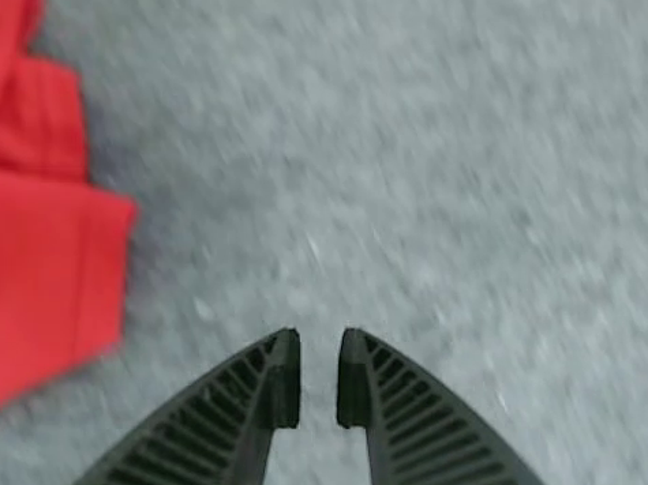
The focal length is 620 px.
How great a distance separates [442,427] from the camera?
96mm

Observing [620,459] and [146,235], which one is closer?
[620,459]

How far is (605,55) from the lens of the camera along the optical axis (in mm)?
264

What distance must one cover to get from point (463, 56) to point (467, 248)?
9.0cm

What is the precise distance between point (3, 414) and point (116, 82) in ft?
0.530

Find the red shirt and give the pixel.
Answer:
[11,248]

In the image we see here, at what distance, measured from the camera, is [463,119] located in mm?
271

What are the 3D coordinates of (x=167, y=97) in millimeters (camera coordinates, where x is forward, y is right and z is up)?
(297, -74, 69)

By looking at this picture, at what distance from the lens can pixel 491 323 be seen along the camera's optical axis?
251mm

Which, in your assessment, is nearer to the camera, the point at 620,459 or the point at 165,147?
the point at 620,459

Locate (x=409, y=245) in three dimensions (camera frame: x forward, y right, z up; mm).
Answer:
(261, 37, -1)

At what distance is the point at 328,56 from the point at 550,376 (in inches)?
6.76

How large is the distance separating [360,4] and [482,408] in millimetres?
190

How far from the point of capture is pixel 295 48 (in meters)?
0.292

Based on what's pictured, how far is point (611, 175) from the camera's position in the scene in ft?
0.834

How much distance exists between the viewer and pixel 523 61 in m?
0.271

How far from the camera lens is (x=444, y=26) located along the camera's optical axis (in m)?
0.281
